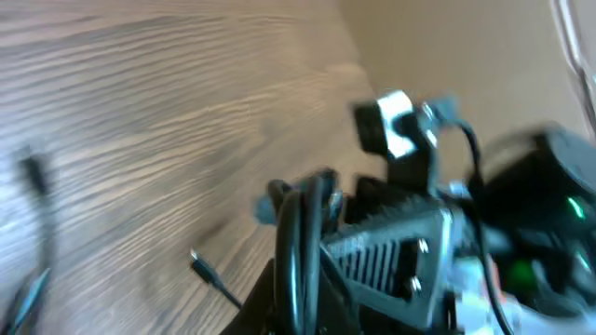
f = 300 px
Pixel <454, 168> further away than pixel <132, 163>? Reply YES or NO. YES
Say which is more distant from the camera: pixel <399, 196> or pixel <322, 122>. pixel <322, 122>
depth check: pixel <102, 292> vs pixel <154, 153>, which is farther pixel <154, 153>
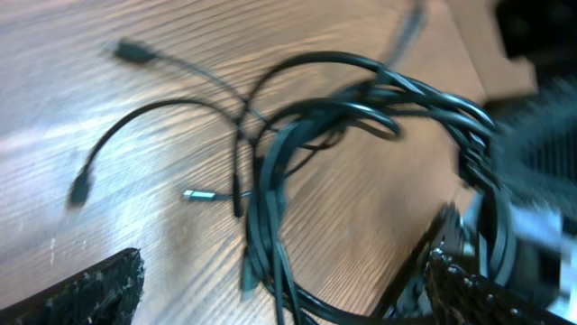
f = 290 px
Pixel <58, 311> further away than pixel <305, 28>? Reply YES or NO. NO
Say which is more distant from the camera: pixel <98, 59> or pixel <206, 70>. pixel <206, 70>
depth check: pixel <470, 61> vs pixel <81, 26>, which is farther pixel <470, 61>
